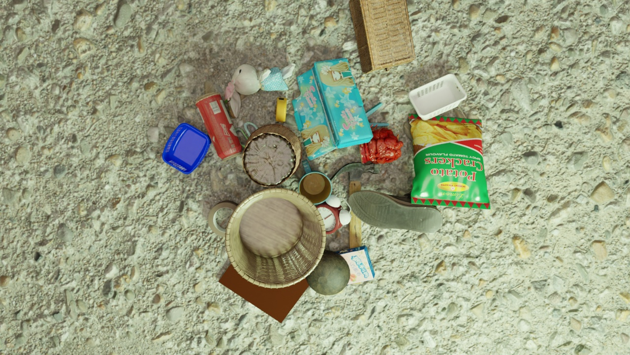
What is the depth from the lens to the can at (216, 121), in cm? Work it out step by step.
Edge pixels: (205, 94), (232, 157)
True size parallel to the image plane ≈ 17.4 cm
Apparent size = sqrt((232 - 205)^2 + (157 - 94)^2) = 69 px
Focal length ≈ 450 px
Depth = focal length * true size / apparent size = 450 * 17.4 / 69 = 113.5 cm
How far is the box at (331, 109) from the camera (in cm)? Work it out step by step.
Edge pixels: (315, 62), (342, 147)
True size parallel to the image plane ≈ 22.5 cm
Apparent size = sqrt((342 - 315)^2 + (147 - 62)^2) = 89 px
Depth = focal length * true size / apparent size = 450 * 22.5 / 89 = 113.8 cm
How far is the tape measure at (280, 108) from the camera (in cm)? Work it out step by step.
Edge pixels: (281, 97), (280, 122)
True size parallel to the image plane ≈ 6.5 cm
Apparent size = sqrt((281 - 280)^2 + (122 - 97)^2) = 25 px
Depth = focal length * true size / apparent size = 450 * 6.5 / 25 = 117.0 cm
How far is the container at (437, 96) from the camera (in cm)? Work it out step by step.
Edge pixels: (414, 108), (462, 86)
True size parallel to the image plane ≈ 13.5 cm
Apparent size = sqrt((462 - 414)^2 + (108 - 86)^2) = 53 px
Depth = focal length * true size / apparent size = 450 * 13.5 / 53 = 114.6 cm
